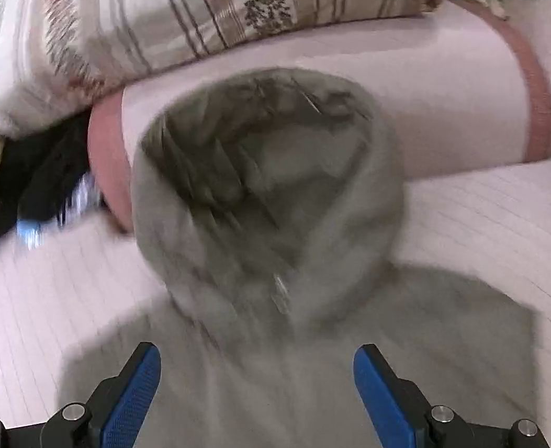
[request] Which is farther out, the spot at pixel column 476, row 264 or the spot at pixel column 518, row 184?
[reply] The spot at pixel column 518, row 184.
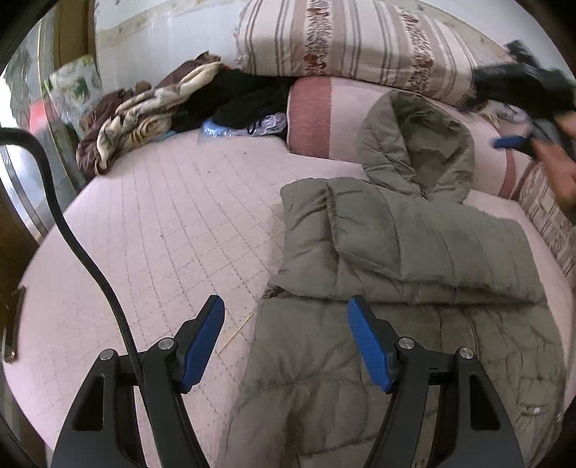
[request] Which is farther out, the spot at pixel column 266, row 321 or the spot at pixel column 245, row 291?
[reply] The spot at pixel column 245, row 291.
